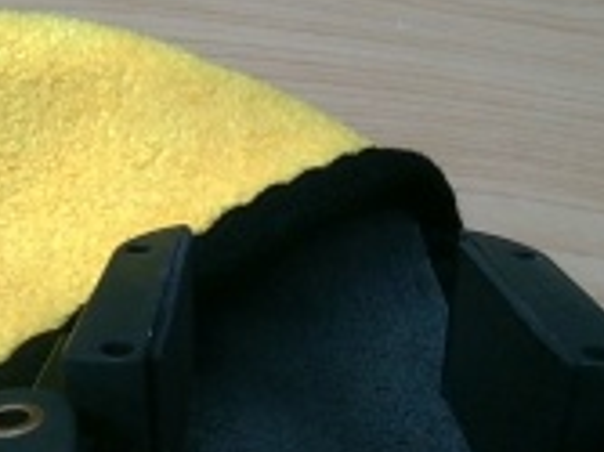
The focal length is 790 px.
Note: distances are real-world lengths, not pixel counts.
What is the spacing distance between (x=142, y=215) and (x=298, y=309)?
4.3 cm

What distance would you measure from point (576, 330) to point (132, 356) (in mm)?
44

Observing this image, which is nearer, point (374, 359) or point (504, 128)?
point (374, 359)

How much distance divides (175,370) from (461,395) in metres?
0.04

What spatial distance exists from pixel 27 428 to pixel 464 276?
5.6cm

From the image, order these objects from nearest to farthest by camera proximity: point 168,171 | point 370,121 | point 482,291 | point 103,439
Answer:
point 103,439 < point 482,291 < point 168,171 < point 370,121

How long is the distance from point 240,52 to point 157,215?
0.12m

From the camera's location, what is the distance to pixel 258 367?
14.5 centimetres

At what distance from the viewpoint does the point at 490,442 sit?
0.09 meters

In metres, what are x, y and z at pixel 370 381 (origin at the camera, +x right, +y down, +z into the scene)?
(0.013, 0.029, 0.146)

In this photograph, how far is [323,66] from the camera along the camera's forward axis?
0.23 meters

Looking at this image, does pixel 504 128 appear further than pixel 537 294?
Yes

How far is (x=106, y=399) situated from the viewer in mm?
71

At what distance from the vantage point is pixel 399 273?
6.41 inches

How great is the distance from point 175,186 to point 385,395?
0.05 metres

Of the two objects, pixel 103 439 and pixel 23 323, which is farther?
pixel 23 323

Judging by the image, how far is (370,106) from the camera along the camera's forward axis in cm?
21.7

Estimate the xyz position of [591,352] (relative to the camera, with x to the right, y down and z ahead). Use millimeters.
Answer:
(28, 12, 77)

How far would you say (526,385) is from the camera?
82 mm

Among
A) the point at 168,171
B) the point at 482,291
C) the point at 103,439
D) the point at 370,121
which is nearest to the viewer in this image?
the point at 103,439

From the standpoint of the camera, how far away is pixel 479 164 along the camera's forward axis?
0.668ft

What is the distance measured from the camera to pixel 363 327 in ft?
0.51

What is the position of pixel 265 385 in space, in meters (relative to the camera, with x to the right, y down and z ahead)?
(-0.007, 0.029, 0.143)
